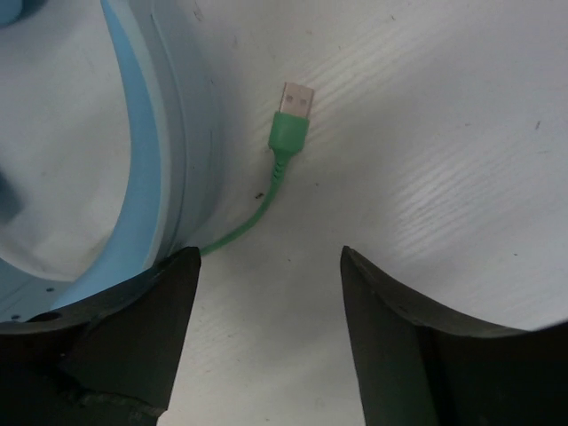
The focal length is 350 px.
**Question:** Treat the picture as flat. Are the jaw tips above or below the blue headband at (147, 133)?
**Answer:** Below.

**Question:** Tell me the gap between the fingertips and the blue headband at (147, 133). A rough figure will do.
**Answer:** 7 cm.

